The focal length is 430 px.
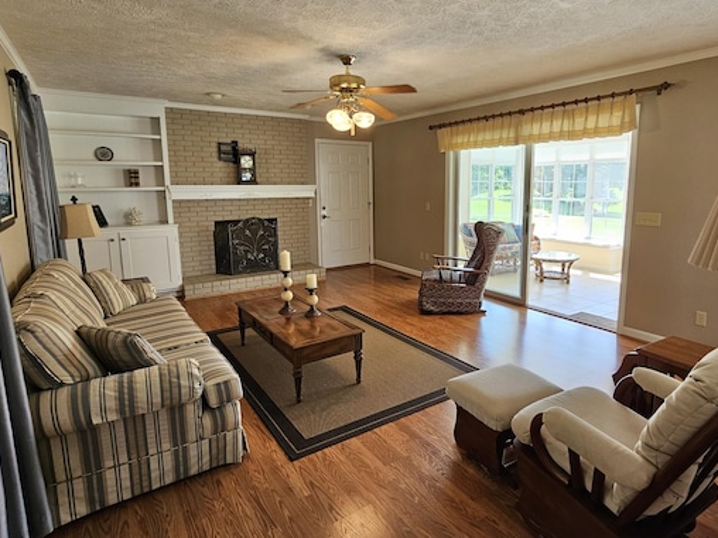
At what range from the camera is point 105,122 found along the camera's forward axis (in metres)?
5.33

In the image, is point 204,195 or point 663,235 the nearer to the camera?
point 663,235

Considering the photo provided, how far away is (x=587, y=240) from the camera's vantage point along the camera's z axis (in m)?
6.83

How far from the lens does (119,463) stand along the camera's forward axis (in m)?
2.03

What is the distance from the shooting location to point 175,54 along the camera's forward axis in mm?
3380

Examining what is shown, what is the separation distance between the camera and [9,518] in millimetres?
1673

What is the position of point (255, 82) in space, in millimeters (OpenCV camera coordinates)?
(-1002, -1832, 4273)

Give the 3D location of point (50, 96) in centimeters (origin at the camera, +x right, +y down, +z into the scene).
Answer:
(-324, -183, 480)

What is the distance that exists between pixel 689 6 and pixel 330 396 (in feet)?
10.4

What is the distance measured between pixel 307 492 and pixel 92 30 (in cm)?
310

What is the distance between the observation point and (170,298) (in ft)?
12.8

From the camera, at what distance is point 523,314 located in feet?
15.0

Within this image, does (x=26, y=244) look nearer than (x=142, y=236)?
Yes

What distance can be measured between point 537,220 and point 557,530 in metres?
6.81

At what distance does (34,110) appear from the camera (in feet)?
11.9

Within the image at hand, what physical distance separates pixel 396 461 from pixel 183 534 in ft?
3.26

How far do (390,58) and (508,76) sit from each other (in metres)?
1.29

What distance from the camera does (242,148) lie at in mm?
6032

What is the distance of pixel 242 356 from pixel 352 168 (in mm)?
4109

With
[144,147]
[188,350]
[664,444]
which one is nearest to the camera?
[664,444]

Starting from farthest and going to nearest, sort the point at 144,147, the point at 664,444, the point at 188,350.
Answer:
the point at 144,147, the point at 188,350, the point at 664,444

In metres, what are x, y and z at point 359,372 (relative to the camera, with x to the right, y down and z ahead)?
(0.02, 0.72, 3.10)

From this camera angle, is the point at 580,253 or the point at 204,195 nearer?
the point at 204,195
